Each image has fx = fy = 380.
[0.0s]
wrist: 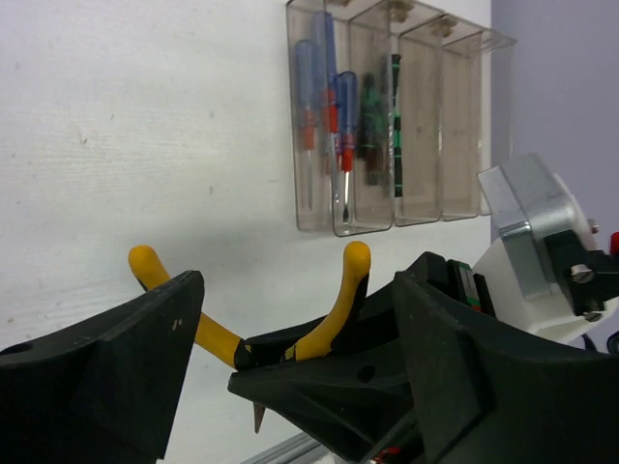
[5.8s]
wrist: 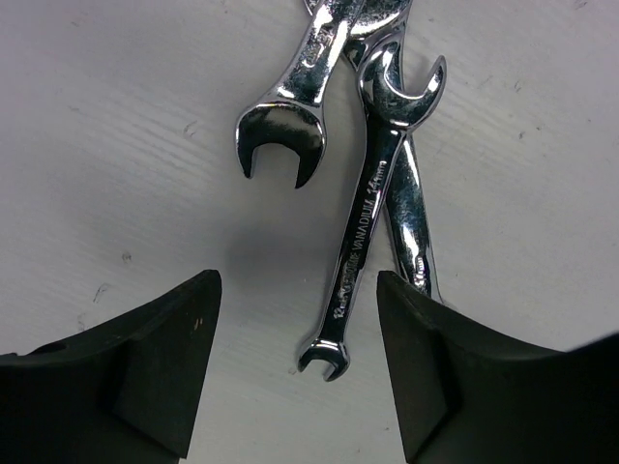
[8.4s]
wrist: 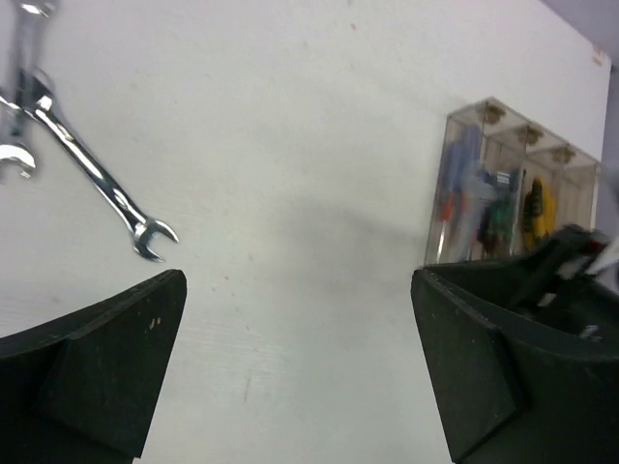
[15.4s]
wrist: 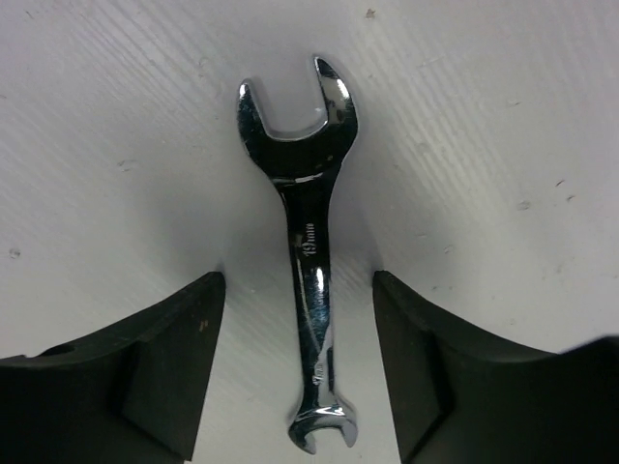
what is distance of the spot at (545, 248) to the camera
The spot at (545, 248) appears at a camera distance of 14.2 centimeters.
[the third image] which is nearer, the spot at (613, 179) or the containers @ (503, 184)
Comparing how far the spot at (613, 179) and the containers @ (503, 184) are from the camera, the nearer is the containers @ (503, 184).
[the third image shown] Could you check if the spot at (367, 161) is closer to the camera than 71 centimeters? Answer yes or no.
Yes
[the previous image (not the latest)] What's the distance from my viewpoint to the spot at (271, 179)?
By my estimate, the spot at (271, 179) is 36.5 centimeters from the camera.
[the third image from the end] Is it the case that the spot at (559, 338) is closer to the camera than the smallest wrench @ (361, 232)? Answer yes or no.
No
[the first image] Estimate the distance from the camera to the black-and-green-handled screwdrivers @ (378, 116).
The range from the camera to the black-and-green-handled screwdrivers @ (378, 116) is 40.2 centimeters.
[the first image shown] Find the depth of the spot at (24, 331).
The spot at (24, 331) lies at roughly 25.1 centimeters from the camera.
